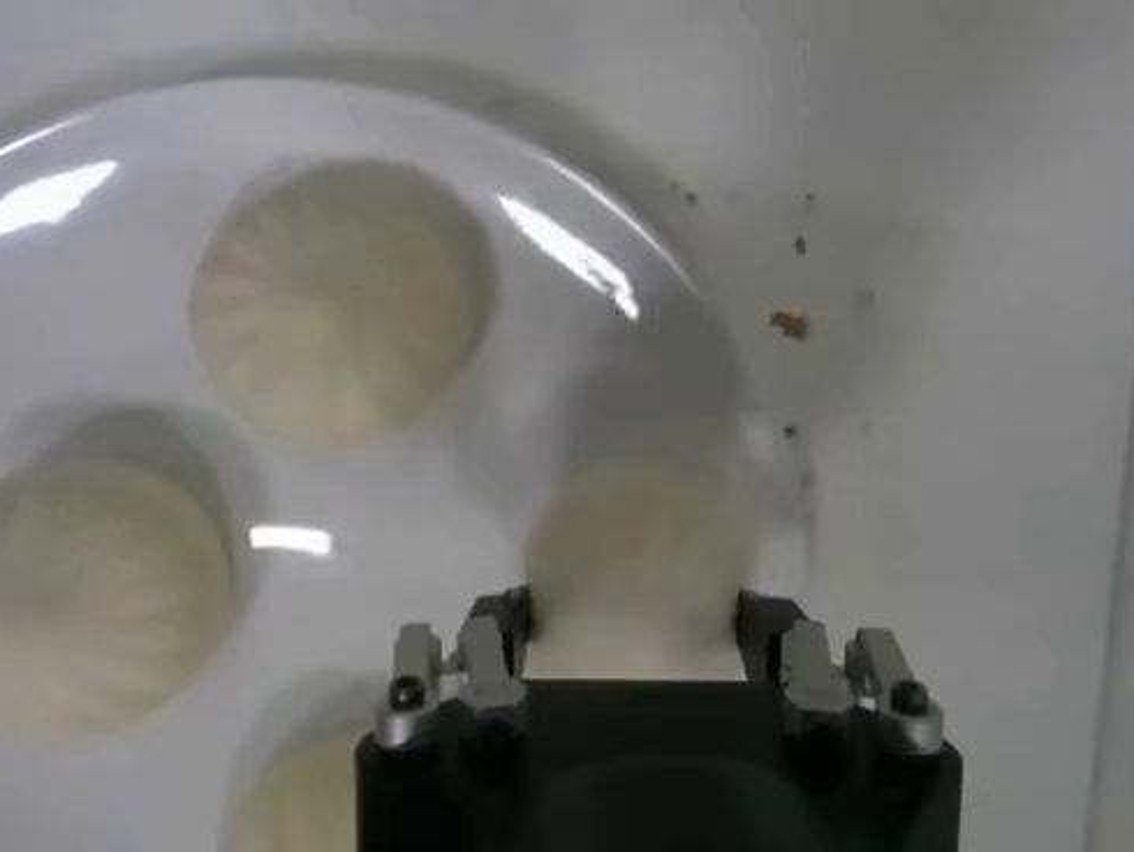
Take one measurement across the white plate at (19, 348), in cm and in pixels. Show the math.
Actual size ≈ 19.9 cm
Edge pixels: (4, 146), (364, 707)
Apparent size = √((364 − 4)² + (707 − 146)²) = 667 px
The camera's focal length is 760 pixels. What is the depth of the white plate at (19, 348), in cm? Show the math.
Depth = focal length × actual size / apparent size = 760 × 19.9 / 667 = 22.7 cm
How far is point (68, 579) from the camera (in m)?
0.214
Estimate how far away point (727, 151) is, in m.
0.273
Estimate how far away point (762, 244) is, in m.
0.277
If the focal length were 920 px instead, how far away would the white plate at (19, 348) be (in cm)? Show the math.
Depth = focal length × actual size / apparent size = 920 × 19.9 / 667 = 27.4 cm
